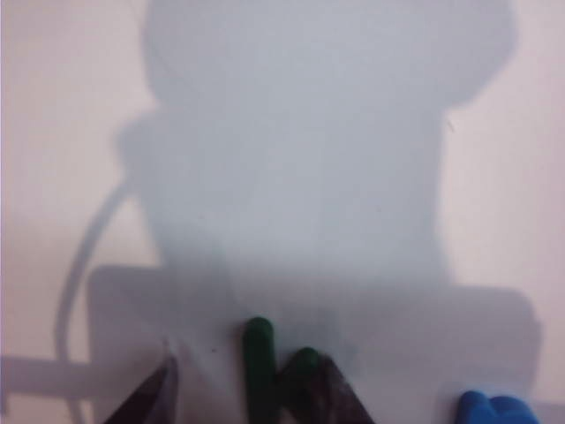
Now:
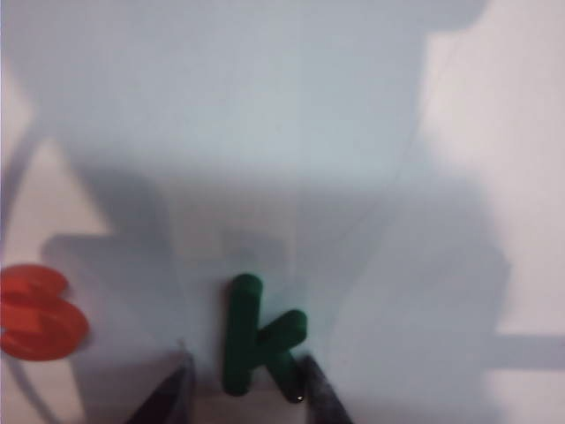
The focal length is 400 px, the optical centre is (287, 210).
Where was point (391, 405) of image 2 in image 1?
out of view
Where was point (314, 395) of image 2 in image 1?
on the gripper
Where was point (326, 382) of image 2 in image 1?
on the gripper
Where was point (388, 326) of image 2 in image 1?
out of view
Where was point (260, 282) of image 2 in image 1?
moved
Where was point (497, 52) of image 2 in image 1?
out of view
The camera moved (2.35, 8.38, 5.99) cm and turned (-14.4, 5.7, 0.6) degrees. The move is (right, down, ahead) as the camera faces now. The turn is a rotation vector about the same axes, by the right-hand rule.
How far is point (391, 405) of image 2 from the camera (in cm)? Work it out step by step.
Same point in image 1: out of view, so can't triangulate
Depth ≈ 9.7 cm
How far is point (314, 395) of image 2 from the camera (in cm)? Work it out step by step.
Same point in image 1: it moves with the camera, so can't triangulate
Depth ≈ 8.4 cm
